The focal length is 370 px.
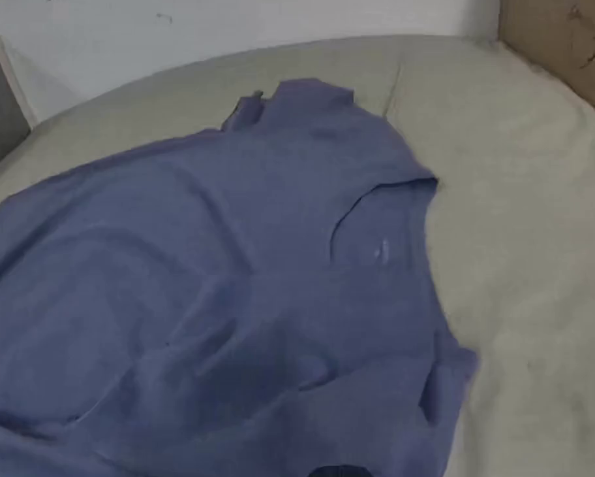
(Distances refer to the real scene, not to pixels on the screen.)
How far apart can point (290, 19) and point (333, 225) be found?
87.2cm

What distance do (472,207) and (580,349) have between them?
0.512 ft

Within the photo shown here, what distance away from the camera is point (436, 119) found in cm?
44.5

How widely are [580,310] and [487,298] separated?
0.073 metres

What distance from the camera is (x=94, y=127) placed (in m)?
0.733

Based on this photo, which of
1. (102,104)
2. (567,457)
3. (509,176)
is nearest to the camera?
(567,457)

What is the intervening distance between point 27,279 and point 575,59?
0.923m

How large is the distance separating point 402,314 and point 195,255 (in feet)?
0.583

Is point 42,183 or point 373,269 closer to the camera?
point 373,269

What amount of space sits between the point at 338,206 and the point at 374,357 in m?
0.165

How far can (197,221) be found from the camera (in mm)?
341

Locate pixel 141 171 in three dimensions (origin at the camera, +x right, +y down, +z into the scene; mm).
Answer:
(-195, -90, 444)

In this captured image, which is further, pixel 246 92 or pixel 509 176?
pixel 246 92

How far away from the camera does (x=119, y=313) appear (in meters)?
0.260

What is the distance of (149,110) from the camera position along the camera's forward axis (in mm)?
693

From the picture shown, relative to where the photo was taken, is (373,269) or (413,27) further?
(413,27)

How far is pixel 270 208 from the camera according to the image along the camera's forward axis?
340 millimetres

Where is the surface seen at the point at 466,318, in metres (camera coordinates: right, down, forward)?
(0.109, 0.049, 0.217)

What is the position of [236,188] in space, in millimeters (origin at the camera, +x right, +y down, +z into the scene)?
(-62, -52, 376)

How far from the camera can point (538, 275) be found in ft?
0.769

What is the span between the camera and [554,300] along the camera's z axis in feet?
0.704

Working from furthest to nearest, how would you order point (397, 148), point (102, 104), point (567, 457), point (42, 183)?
1. point (102, 104)
2. point (42, 183)
3. point (397, 148)
4. point (567, 457)

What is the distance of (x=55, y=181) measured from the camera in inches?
20.27
